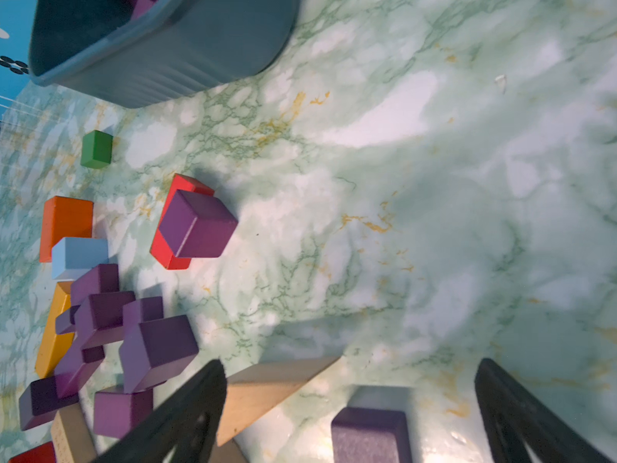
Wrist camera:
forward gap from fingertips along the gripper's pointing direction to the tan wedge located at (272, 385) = 0.9 cm
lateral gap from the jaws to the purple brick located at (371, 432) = Right: 1.1 cm
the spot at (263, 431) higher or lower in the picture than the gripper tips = Lower
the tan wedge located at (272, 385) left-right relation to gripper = Left
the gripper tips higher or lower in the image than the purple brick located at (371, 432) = Higher
